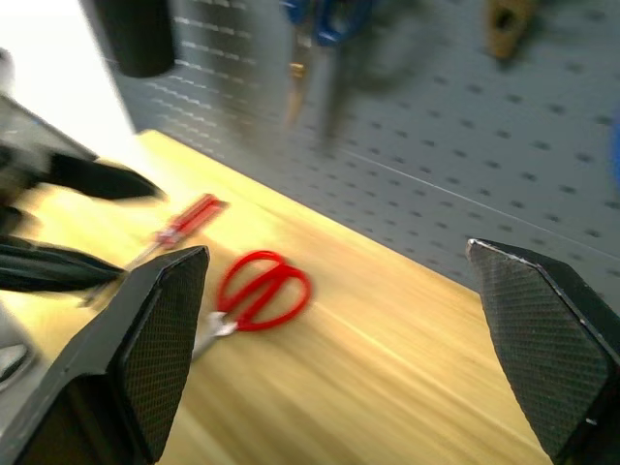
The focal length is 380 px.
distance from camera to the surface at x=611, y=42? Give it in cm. 18.9 cm.
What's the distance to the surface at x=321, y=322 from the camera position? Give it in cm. 33.3 cm.
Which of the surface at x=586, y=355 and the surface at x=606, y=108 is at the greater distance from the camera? The surface at x=606, y=108.
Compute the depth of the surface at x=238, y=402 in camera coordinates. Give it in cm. 28.8 cm.
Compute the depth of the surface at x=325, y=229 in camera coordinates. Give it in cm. 41.8 cm.
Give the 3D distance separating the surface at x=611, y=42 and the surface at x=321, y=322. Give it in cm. 26.5 cm.
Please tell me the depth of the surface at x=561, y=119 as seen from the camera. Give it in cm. 22.6 cm.
